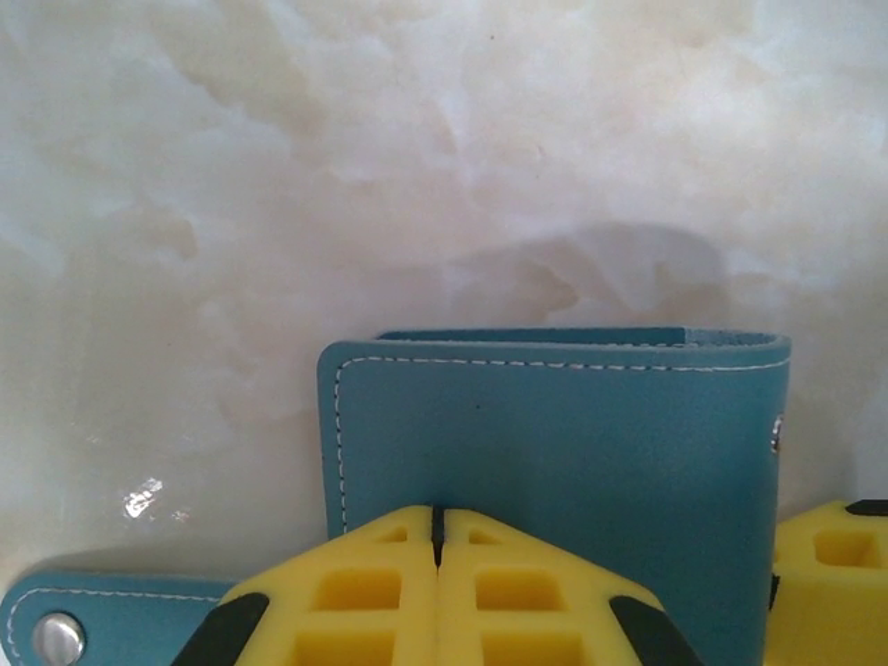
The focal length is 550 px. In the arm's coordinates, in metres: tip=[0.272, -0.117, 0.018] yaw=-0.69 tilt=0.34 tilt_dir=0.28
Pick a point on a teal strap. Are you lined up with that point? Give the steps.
Teal strap: at (126, 609)
Spot straight below the gripper: (425, 499)
Gap right in the picture ≈ -0.056 m
Gap up in the picture ≈ -0.016 m
Picture right, in the arm's axes = (cos(yaw), sin(yaw)) = (cos(-0.69), sin(-0.69)) = (0.771, -0.637)
Picture up, in the arm's axes = (-sin(yaw), cos(yaw)) = (0.637, 0.771)
Move = gap right × picture right + gap up × picture up = -0.056 × (0.771, -0.637) + (-0.016) × (0.637, 0.771) = (-0.053, 0.023) m
Target = tip + move = (0.272, -0.117) + (-0.053, 0.023) = (0.219, -0.094) m
Distance to move = √((-0.053)² + 0.023²) = 0.058 m
Lined up (within 0.02 m)? 0.058 ≥ 0.02, so no
